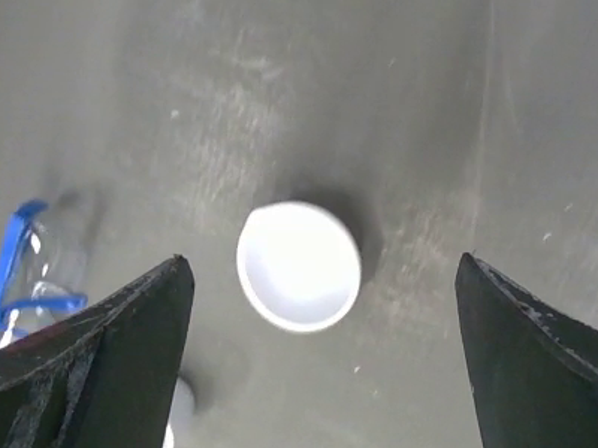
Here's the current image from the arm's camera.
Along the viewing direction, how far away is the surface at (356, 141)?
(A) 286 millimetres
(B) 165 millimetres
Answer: (A) 286 millimetres
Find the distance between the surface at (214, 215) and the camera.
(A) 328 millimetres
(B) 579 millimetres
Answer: (A) 328 millimetres
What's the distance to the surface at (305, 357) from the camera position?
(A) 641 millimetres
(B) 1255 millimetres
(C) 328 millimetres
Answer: (C) 328 millimetres
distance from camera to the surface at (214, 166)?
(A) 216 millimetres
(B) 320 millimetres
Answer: (B) 320 millimetres
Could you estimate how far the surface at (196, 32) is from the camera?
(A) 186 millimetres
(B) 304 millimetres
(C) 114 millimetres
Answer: (B) 304 millimetres
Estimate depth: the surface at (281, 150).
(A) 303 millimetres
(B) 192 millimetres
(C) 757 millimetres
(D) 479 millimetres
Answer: (A) 303 millimetres
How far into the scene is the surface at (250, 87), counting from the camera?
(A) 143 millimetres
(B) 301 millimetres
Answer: (B) 301 millimetres
